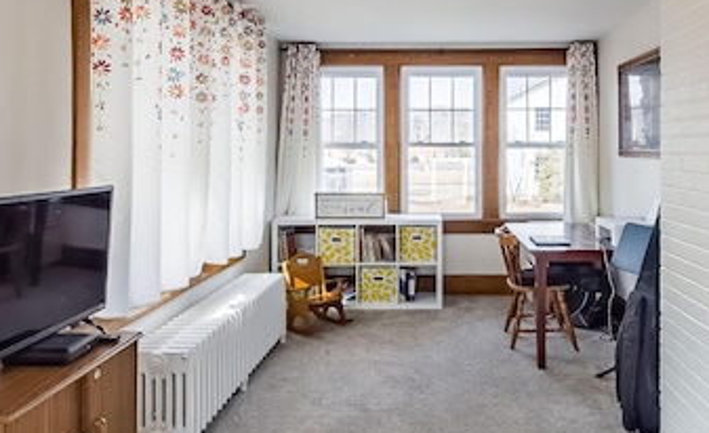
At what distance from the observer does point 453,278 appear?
542cm

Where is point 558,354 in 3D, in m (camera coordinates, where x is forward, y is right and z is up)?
(3.82, 1.42, -0.93)

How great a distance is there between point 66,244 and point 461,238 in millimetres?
3902

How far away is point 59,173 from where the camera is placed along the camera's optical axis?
7.77 feet

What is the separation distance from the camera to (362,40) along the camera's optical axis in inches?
199

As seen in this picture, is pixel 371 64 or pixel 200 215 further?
pixel 371 64

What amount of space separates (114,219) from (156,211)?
9.0 inches

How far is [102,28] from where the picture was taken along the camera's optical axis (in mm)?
2362

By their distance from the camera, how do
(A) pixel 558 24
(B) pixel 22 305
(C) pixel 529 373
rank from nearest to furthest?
(B) pixel 22 305 → (C) pixel 529 373 → (A) pixel 558 24

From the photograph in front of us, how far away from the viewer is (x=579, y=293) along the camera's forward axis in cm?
450

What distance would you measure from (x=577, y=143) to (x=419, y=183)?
1.55m

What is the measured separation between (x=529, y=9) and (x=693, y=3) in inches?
76.3

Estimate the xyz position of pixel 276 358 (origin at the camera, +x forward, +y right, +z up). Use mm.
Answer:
(3983, -480, -918)

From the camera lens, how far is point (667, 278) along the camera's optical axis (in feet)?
7.63

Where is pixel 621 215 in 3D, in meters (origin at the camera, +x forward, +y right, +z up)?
(4.45, 2.25, 0.01)

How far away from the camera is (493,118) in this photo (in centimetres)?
521

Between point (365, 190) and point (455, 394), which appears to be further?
point (365, 190)

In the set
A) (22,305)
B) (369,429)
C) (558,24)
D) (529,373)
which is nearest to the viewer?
(22,305)

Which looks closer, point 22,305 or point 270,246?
point 22,305

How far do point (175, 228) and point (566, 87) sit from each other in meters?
3.73

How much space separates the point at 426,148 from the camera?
17.7ft

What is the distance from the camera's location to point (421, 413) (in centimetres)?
311

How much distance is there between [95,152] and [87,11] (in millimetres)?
582
